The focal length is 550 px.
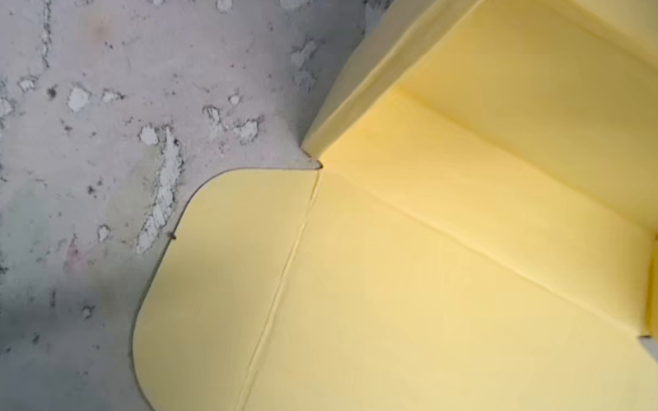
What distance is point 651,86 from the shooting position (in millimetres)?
134

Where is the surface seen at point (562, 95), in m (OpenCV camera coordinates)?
(0.065, -0.030, 0.164)

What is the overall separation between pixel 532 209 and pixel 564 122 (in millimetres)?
56

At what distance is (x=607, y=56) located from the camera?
129mm

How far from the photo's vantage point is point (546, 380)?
0.218 meters

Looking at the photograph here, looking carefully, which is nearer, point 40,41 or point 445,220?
point 40,41

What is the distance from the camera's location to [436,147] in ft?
0.718

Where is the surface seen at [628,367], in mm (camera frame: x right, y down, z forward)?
(112, 56, 233)

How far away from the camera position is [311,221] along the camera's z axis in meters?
0.195

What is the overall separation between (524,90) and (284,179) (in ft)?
0.266

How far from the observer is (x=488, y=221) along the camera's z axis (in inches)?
8.77

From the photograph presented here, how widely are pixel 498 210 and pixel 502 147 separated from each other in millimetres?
23

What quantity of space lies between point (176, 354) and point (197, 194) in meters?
0.047

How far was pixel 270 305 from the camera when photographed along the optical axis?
184 millimetres

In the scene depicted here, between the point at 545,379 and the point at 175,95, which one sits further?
the point at 545,379

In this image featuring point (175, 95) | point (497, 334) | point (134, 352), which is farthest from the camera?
point (497, 334)

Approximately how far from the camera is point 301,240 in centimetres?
19.2

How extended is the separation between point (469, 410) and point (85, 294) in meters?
0.133

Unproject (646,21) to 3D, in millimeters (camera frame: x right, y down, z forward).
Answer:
(64, -36, 119)

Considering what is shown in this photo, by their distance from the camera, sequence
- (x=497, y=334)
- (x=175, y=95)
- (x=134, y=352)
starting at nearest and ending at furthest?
(x=134, y=352) < (x=175, y=95) < (x=497, y=334)

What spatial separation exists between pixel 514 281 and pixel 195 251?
12.1 centimetres

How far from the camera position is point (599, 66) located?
136 millimetres
